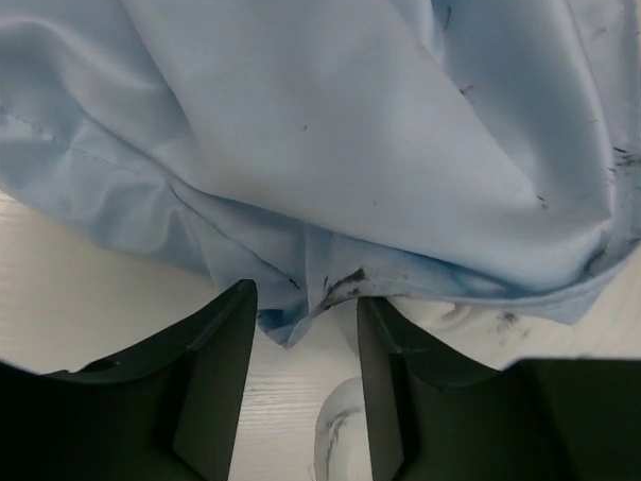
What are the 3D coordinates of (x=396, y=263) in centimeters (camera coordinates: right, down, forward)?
(2.4, 0.7, 13.2)

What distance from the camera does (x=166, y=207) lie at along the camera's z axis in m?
0.208

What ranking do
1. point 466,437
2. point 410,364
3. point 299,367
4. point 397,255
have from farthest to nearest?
point 299,367 > point 397,255 > point 410,364 > point 466,437

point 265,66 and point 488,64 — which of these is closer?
point 265,66

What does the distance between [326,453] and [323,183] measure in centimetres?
24.5

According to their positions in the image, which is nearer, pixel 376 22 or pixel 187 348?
pixel 187 348

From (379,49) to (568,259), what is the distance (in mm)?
93

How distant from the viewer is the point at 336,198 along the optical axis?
138 millimetres

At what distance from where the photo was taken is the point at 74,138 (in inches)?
7.63

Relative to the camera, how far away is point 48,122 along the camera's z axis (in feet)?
0.619

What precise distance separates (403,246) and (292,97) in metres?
0.062

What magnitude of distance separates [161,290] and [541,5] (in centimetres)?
22.7

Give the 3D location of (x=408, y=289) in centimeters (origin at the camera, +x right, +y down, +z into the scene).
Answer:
(2.7, 1.5, 12.6)

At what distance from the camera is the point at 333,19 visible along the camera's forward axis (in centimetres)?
14.2

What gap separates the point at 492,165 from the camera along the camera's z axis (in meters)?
0.141

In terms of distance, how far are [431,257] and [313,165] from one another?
49mm

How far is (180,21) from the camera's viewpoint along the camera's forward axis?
0.144 m

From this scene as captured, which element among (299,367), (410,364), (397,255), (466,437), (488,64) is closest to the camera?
(466,437)

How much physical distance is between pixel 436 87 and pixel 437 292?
0.069 metres

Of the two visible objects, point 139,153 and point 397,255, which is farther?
point 139,153

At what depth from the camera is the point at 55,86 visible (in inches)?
7.23

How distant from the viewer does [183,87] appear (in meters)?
0.144

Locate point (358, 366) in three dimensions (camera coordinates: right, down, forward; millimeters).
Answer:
(29, 97, 319)
